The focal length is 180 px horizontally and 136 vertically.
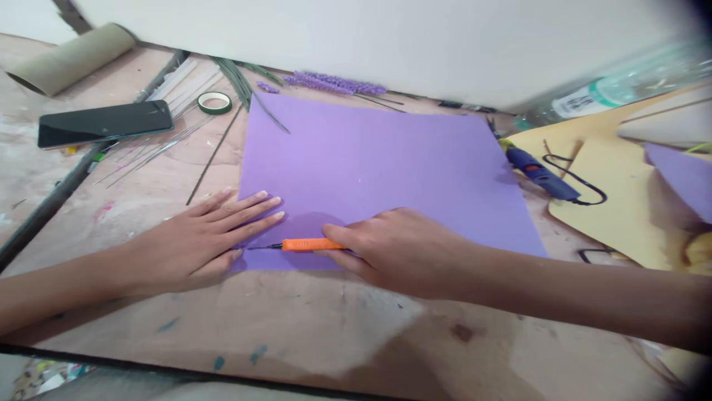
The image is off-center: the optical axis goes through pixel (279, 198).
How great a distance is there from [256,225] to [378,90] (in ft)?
1.356

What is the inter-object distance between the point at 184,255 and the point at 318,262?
15.0cm

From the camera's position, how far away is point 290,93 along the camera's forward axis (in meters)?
0.331

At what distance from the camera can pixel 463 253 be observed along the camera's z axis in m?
0.131

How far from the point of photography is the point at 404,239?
0.460 ft

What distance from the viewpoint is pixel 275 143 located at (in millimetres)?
272

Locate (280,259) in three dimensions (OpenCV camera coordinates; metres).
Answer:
(0.001, 0.097, 0.211)

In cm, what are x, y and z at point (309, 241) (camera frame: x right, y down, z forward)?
(3.2, 6.0, 18.3)

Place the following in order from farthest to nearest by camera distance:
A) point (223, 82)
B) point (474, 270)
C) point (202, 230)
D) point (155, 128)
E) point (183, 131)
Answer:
point (223, 82) → point (183, 131) → point (155, 128) → point (202, 230) → point (474, 270)

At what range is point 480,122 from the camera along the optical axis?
1.135ft

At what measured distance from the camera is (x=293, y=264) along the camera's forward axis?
212 millimetres

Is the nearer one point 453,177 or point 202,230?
point 202,230

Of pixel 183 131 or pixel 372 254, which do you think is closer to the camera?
pixel 372 254

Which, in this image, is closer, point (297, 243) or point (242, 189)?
point (297, 243)

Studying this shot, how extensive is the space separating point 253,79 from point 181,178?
0.946 feet

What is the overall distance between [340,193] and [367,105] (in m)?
0.254

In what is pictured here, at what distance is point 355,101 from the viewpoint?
1.120 feet

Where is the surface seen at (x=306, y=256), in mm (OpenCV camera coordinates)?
(33, 95, 215)

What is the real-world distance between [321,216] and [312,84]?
333 millimetres

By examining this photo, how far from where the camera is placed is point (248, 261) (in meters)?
0.208

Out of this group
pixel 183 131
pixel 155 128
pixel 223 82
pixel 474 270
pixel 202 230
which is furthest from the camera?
pixel 223 82

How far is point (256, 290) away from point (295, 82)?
1.500 ft

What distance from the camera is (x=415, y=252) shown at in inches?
5.27
